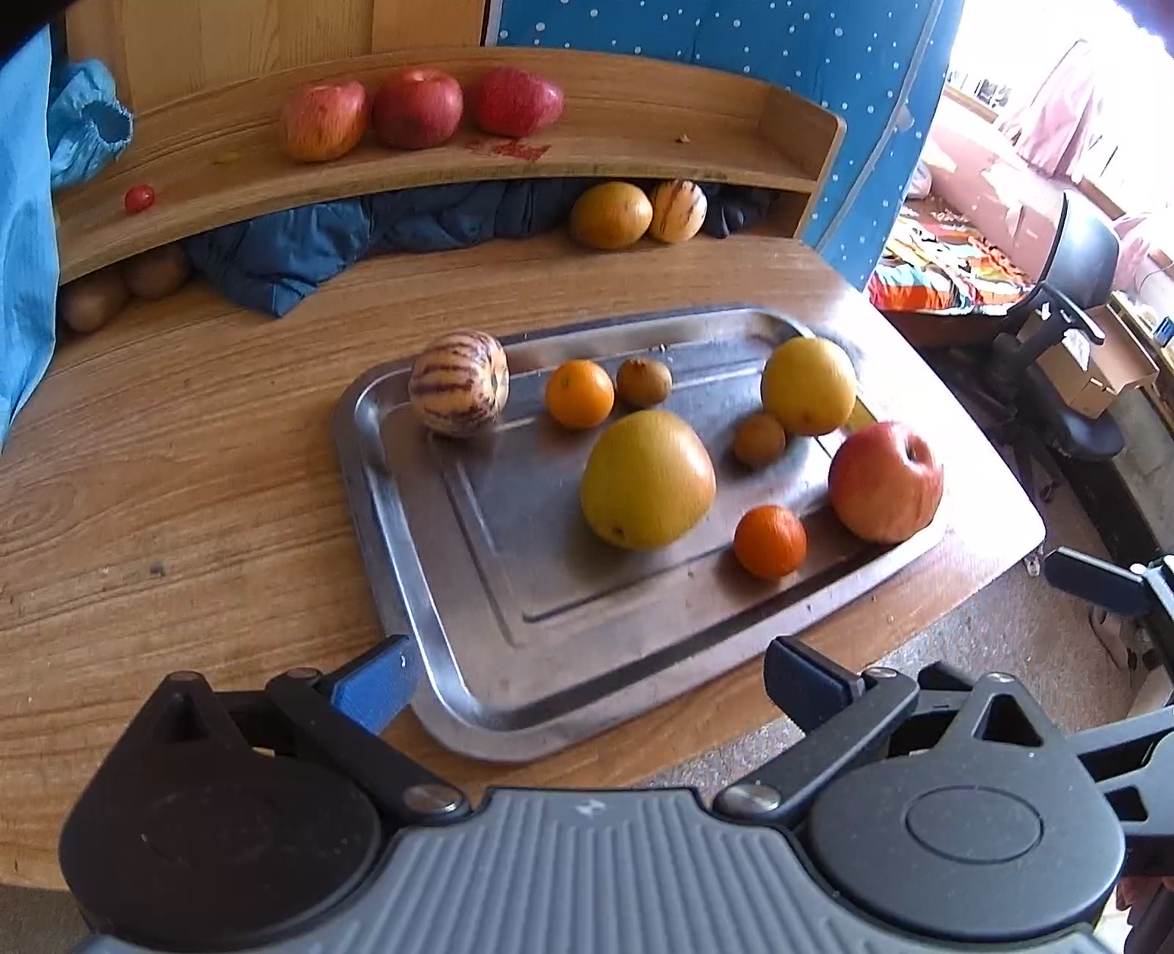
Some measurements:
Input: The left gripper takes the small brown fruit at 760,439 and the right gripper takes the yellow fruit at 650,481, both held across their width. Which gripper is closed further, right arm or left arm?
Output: left arm
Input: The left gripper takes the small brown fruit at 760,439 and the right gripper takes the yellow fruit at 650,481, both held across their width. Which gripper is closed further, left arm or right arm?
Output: left arm
